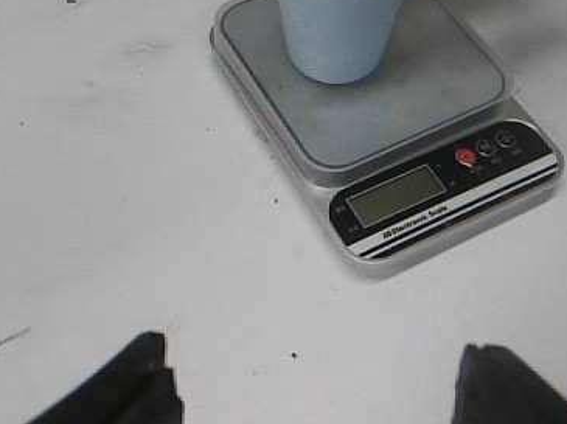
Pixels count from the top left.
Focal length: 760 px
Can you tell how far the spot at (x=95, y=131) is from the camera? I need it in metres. 0.475m
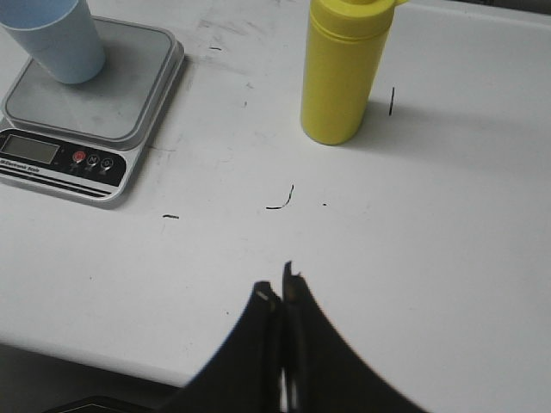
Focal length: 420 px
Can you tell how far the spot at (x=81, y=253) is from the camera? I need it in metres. 0.391m
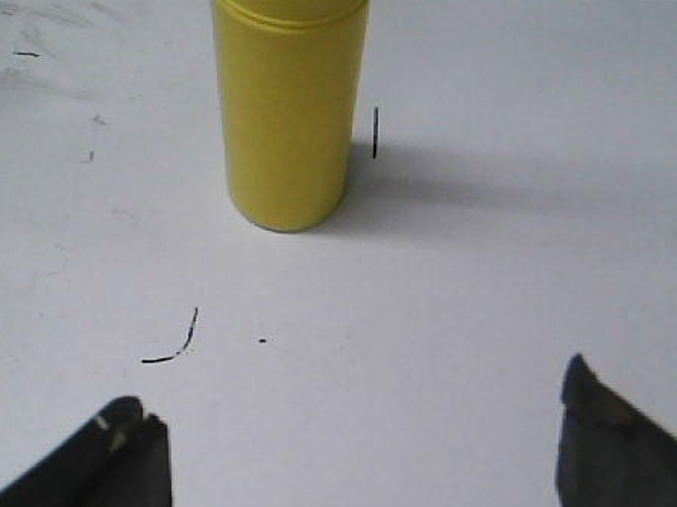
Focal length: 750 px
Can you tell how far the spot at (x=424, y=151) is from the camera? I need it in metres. 0.430m
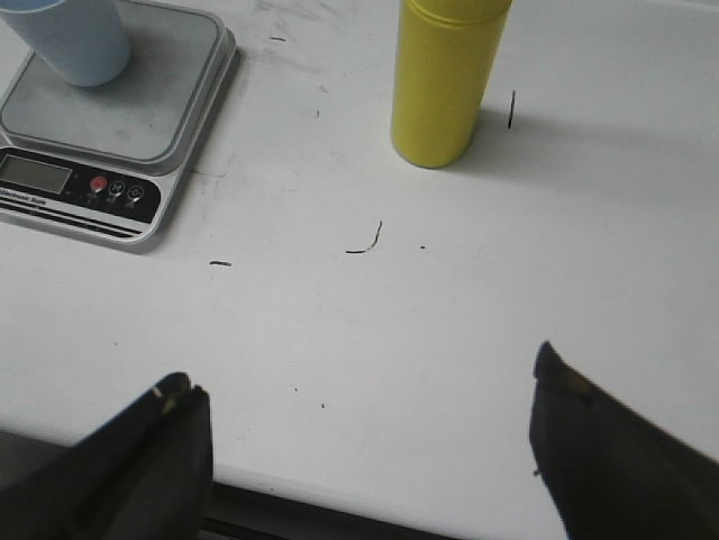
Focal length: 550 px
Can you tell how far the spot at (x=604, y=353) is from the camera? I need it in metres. 0.375m
